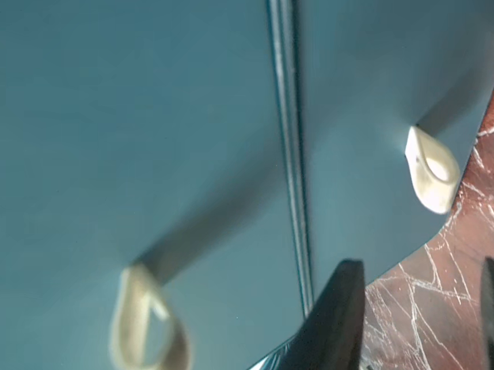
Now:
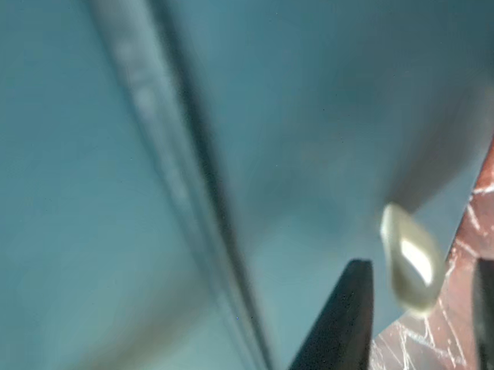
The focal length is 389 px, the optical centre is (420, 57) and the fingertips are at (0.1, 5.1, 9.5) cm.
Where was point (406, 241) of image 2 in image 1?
[428, 156]
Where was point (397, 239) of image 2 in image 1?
[421, 152]
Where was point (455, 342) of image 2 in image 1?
[460, 281]
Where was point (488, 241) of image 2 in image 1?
[491, 178]
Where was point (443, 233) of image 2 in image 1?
[458, 151]
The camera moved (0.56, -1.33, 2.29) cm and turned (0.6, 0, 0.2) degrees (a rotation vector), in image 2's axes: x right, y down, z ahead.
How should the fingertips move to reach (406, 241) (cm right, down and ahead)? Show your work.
Same point in image 1: (428, 156)
Lens distortion: small
With the camera's turn undone = (428, 156) rotated by (-0.6, 0, -0.2) degrees = (428, 160)
Parallax in y = 160 - 241 = -81 px
Pixels from centre = 160 - 57 = 103 px
Depth = (focal length * move down - pixels from centre * move ahead) / parallax = (389 * (-1.33) - 103 * 2.29) / (-81) = (-517.37 - 235.87) / (-81) = -753.24 / (-81) = 9.3 cm
Right of the camera ≈ -0.3 cm
Down from the camera ≈ 4.1 cm
From the fingertips = (right, down, depth) - fingertips = (-0.3, 4.1, 9.3) - (0.1, 5.1, 9.5) = (-0.4, -1.0, -0.2) cm
Would closing now pinch that exact spot? yes
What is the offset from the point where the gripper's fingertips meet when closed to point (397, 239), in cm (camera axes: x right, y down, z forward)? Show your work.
Same point in image 1: (421, 152)
Lens distortion: small
With the camera's turn undone = (421, 152) rotated by (-0.6, 0, -0.2) degrees = (421, 156)
Parallax in y = 156 - 239 = -83 px
Pixels from centre = 156 - 57 = 99 px
Depth = (focal length * move down - pixels from centre * move ahead) / parallax = (389 * (-1.33) - 99 * 2.29) / (-83) = (-517.37 - 226.71) / (-83) = -744.08 / (-83) = 9.0 cm
Right of the camera ≈ -0.5 cm
Down from the camera ≈ 3.9 cm
From the fingertips = (right, down, depth) - fingertips = (-0.5, 3.9, 9.0) - (0.1, 5.1, 9.5) = (-0.6, -1.2, -0.5) cm
Would closing now pinch that exact spot? maybe
